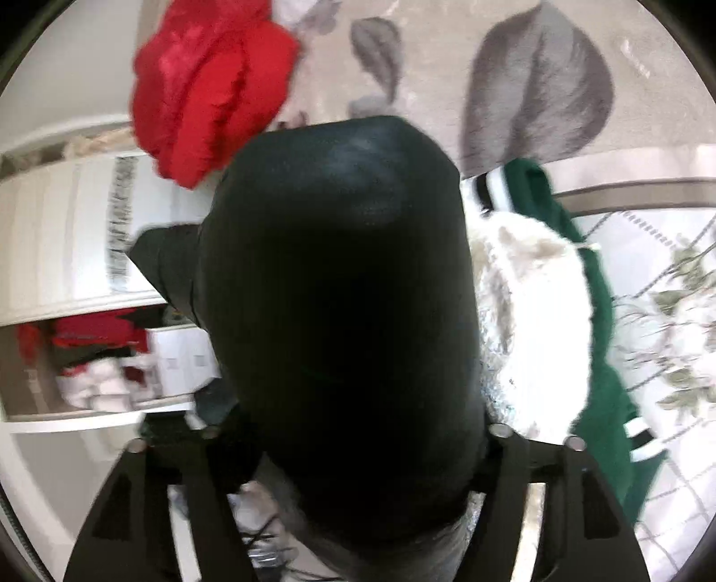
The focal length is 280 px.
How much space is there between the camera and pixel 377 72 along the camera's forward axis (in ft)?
1.157

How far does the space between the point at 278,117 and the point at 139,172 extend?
4.316 feet

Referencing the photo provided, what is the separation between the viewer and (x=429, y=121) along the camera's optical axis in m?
0.304

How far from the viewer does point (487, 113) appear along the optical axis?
9.25 inches

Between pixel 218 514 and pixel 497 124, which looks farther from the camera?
pixel 497 124

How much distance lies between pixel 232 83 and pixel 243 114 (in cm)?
9.4

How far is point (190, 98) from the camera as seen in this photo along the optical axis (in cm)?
42.6

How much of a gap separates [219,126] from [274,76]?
6.92 inches

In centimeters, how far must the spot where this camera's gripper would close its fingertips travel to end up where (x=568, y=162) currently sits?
27.6

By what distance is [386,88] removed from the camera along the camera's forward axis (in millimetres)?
349

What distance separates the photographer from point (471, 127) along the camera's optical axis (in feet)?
0.846

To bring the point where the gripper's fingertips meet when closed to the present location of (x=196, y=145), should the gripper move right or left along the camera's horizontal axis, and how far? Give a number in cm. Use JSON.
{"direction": "left", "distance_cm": 40.4}

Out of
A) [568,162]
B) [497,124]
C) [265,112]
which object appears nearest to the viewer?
[568,162]

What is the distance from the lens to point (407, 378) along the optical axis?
0.196ft

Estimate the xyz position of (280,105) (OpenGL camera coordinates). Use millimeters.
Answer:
(-169, 446, -484)

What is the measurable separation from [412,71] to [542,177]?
264mm

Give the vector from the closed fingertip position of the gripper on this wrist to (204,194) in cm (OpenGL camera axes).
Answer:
(-91.5, 69.1, -124.7)

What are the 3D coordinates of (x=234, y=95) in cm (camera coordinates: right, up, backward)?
(-27.4, 47.0, -44.2)

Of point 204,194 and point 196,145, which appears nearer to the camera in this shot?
point 196,145

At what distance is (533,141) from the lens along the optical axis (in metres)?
0.204

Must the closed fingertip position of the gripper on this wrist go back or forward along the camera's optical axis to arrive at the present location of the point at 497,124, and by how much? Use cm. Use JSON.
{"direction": "forward", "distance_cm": 10.1}

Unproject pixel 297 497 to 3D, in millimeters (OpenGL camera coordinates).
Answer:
(-20, -66, -74)

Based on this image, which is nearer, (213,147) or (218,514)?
(218,514)

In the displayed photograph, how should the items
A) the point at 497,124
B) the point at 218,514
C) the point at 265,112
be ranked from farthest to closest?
the point at 265,112, the point at 497,124, the point at 218,514

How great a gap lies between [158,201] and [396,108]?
1.510 meters

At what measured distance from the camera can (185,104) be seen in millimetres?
436

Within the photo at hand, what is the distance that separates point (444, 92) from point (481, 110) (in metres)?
0.070
